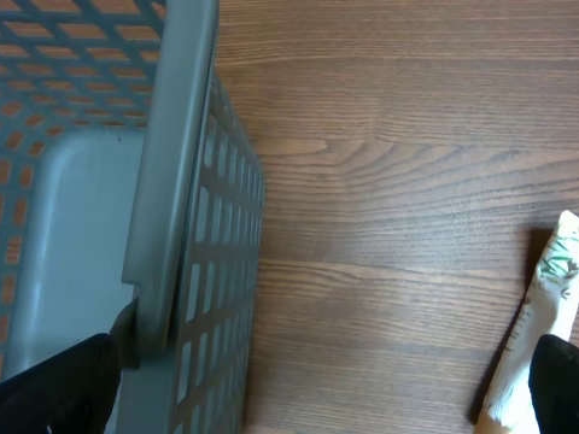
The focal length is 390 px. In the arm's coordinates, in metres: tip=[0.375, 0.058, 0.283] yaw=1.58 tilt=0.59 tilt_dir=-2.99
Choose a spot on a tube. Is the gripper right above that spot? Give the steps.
Tube: pixel (553, 295)
Going straight down, the gripper lands at: (344, 290)
Gap right in the image ≈ 0.174 m
Gap up in the image ≈ -0.001 m
Image right, in the arm's axes = (cos(yaw), sin(yaw)) = (cos(1.58), sin(1.58)) = (-0.009, 1.000)
Image up, in the arm's axes = (-sin(yaw), cos(yaw)) = (-1.000, -0.009)
Move = gap right * image right + gap up * image up = 0.174 * (-0.009, 1.000) + (-0.001) * (-1.000, -0.009) = (-0.001, 0.174) m
Target = tip + move = (0.375, 0.058) + (-0.001, 0.174) = (0.374, 0.232) m
Distance to move = sqrt((-0.001)^2 + 0.174^2) = 0.174 m
Lined up (within 0.02 m)? 0.174 >= 0.02, so no
